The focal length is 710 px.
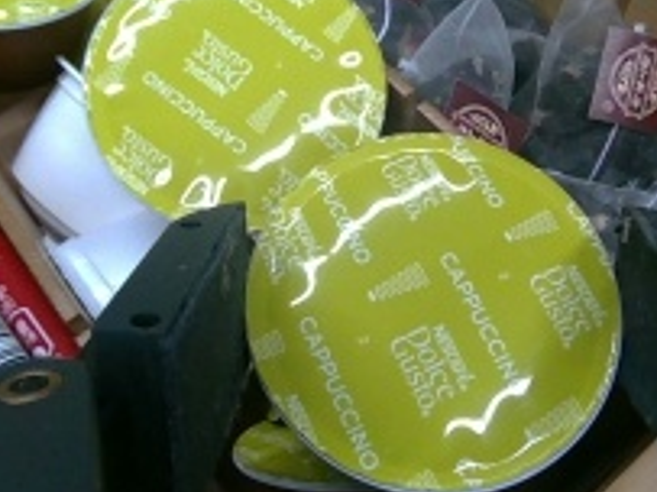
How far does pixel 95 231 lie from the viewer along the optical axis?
14.1cm

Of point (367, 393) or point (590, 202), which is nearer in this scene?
point (367, 393)

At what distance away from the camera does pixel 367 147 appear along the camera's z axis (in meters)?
0.10

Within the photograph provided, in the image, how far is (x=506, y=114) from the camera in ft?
0.50

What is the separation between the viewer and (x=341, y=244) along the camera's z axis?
0.09 m

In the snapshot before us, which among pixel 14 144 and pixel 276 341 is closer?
pixel 276 341

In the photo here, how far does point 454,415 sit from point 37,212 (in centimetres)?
11.3

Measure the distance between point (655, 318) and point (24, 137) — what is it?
0.15 metres

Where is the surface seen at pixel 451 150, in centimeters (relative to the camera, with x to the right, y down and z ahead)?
(1.7, -1.3, 9.4)

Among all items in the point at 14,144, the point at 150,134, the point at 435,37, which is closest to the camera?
the point at 150,134

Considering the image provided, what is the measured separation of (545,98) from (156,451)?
0.394 feet

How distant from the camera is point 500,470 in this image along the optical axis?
77mm

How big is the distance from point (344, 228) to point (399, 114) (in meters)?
0.05

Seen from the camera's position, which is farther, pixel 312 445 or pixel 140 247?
pixel 140 247

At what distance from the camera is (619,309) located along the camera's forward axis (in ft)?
0.28

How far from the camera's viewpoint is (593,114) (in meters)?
0.15

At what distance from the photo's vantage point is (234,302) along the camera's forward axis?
9.0 cm

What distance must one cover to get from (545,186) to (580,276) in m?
0.01

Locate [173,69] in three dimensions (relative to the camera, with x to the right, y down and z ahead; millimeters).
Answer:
(-28, -32, 127)

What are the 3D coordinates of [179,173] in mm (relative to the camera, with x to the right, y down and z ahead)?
(-26, -13, 123)

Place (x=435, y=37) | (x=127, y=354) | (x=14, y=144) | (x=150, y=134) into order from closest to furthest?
(x=127, y=354) → (x=150, y=134) → (x=435, y=37) → (x=14, y=144)

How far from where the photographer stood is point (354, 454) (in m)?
0.08
